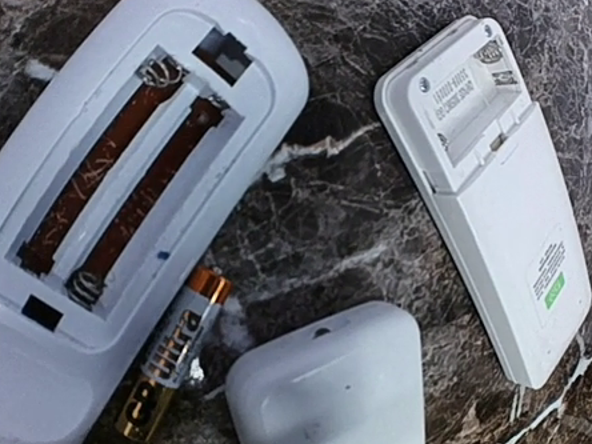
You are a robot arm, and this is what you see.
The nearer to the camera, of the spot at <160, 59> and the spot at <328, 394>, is the spot at <160, 59>.
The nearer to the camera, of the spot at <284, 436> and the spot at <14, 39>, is the spot at <14, 39>.
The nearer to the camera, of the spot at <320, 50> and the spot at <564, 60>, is the spot at <320, 50>.
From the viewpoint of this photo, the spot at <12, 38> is 7.7 cm away.
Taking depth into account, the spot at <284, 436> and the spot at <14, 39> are 10.6 cm apart.
